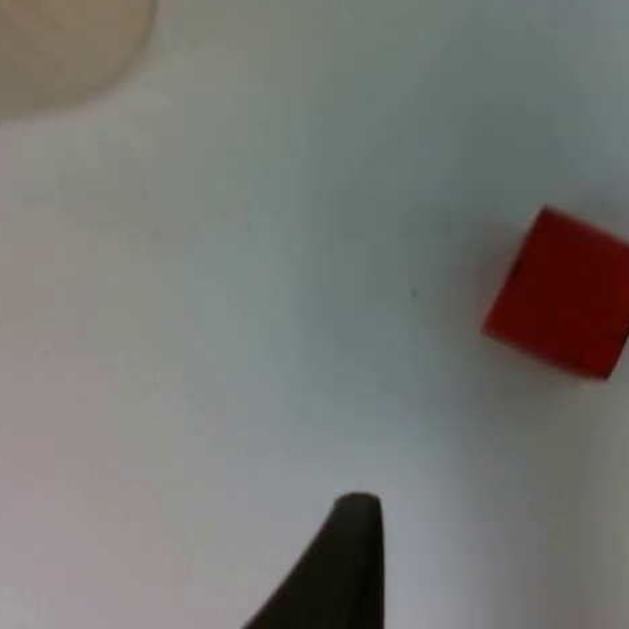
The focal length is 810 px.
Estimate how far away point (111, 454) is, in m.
0.347
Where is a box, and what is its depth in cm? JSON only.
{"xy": [58, 40], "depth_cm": 31.6}
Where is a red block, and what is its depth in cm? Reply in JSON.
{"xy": [573, 292], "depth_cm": 29.0}
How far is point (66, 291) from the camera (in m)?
0.352
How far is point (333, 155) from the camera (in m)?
0.352
